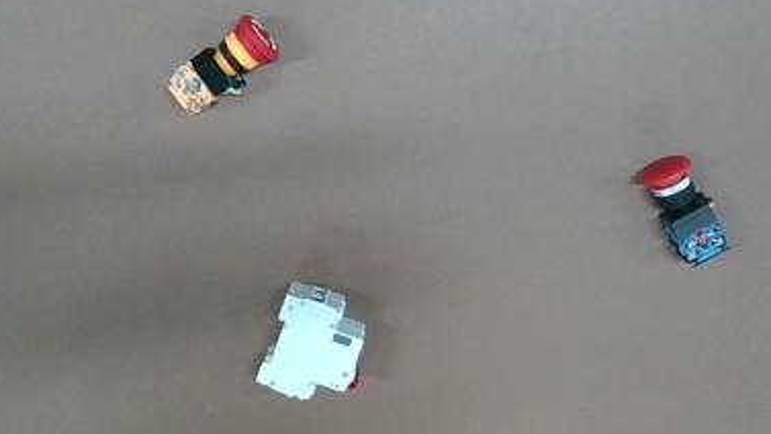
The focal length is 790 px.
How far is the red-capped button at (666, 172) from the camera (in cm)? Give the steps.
True span ≈ 3.6 cm
Opposite edges: (644, 183), (690, 161)
Span in the image = √((690 - 644)² + (183 - 161)²) = 51 px
Distance from the camera = focal length · true span / span in the image = 790 · 3.6 / 51 = 55.8 cm
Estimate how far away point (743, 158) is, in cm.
60.3
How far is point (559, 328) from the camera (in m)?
0.62
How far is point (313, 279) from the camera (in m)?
0.61
